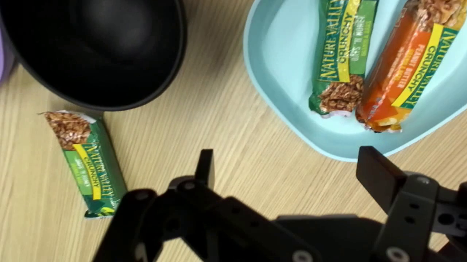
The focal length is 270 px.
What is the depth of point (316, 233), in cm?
9.0
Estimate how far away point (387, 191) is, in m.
0.131
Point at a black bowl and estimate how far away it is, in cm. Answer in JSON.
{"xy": [102, 54], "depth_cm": 22.1}
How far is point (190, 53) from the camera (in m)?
0.239
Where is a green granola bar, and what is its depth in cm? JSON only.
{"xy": [342, 54], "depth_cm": 22.0}
